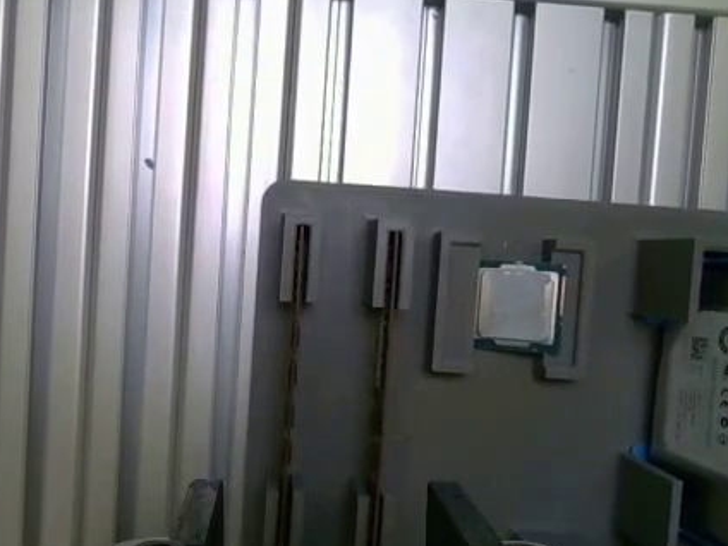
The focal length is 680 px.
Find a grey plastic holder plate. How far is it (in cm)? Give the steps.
Location: (529, 431)
Opposite edges: (250, 417), (637, 441)
Apparent size = sqrt((637 - 250)**2 + (441 - 417)**2) = 388 px
Physical size ~ 16.6 cm
Distance = focal length * physical size / apparent size = 680 * 16.6 / 388 = 29.1 cm
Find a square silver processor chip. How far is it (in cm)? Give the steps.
Location: (519, 294)
Opposite edges: (515, 346), (521, 263)
Apparent size = sqrt((521 - 515)**2 + (346 - 263)**2) = 83 px
Physical size ~ 3.4 cm
Distance = focal length * physical size / apparent size = 680 * 3.4 / 83 = 27.9 cm
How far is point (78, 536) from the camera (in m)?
0.291
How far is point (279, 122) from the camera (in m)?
0.286
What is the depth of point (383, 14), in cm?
28.6
